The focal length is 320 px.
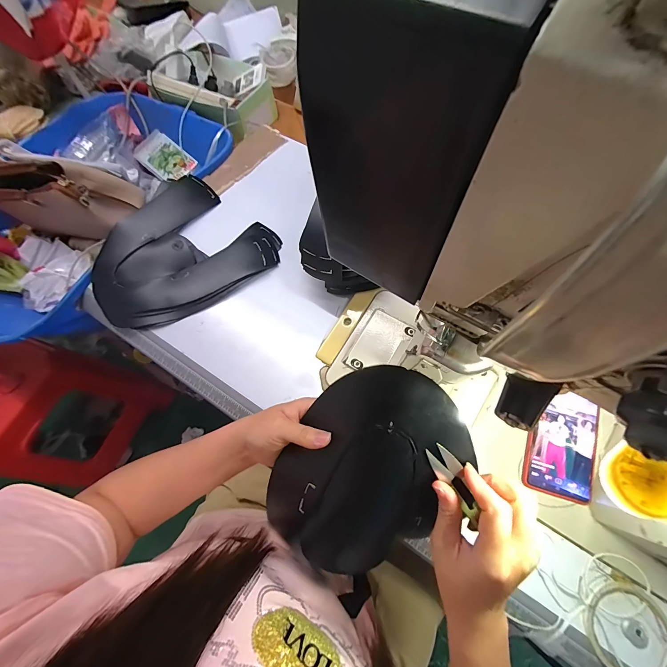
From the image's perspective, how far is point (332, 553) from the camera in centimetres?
26.4

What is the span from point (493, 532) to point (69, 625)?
0.271 meters

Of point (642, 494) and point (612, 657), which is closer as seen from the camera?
point (642, 494)

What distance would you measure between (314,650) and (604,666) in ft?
1.142

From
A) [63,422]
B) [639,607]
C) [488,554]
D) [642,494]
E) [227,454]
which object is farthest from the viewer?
[63,422]

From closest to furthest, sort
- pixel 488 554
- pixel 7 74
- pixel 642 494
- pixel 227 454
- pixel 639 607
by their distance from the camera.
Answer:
1. pixel 642 494
2. pixel 488 554
3. pixel 227 454
4. pixel 639 607
5. pixel 7 74

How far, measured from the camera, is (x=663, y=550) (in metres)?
0.340

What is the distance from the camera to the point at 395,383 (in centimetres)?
26.8

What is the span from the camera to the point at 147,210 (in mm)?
569

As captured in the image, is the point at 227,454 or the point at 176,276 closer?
the point at 227,454

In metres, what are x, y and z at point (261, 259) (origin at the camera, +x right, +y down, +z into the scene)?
(-0.125, -0.128, 0.545)

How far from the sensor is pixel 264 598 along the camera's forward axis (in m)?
0.258

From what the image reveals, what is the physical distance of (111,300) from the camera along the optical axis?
0.525 metres

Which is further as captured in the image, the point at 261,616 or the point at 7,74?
the point at 7,74

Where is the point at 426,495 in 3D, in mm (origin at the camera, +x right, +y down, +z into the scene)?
(79, 139, 270)

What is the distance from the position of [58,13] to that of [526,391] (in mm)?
1068

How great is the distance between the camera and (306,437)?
0.916 feet

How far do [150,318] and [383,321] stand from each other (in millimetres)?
370

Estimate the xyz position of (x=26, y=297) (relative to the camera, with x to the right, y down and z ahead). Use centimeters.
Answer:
(-63.1, -7.4, 64.7)

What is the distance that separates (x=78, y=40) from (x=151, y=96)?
0.207 meters

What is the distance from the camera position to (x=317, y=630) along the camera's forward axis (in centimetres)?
26.0

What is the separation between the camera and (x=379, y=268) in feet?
0.539

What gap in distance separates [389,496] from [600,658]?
0.335 metres
